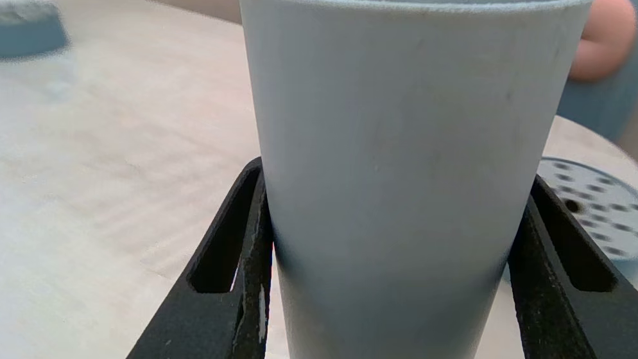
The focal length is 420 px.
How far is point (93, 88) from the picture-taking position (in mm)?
593

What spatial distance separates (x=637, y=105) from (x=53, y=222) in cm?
123.9

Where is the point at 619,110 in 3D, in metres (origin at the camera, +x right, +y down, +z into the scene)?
(0.783, -0.179, 1.034)

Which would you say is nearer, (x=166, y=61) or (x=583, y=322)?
(x=583, y=322)

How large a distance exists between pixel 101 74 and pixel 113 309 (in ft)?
1.499

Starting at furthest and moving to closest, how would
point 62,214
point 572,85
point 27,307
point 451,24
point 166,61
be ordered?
point 572,85 > point 166,61 > point 62,214 > point 27,307 > point 451,24

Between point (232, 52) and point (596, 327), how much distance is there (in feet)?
2.304

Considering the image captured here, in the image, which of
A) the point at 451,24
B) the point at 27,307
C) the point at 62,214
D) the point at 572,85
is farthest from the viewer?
the point at 572,85

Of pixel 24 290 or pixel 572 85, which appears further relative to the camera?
pixel 572 85

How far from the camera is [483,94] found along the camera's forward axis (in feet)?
0.212

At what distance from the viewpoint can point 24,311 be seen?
295 millimetres

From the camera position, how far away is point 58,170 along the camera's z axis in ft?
1.432

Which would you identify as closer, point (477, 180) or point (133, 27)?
point (477, 180)

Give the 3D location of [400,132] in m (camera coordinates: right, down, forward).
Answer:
(0.013, -0.008, 0.068)

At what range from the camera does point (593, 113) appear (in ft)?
3.504

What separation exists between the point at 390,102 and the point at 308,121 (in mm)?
16

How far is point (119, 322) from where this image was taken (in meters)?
0.283

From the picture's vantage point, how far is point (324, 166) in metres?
0.077

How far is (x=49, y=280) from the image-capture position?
31.7 cm

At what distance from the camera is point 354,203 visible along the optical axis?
0.258ft

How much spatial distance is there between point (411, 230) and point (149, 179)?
38.9 cm

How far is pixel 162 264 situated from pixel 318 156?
0.937 ft

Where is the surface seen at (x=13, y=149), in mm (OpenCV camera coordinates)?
(-325, -32, 468)
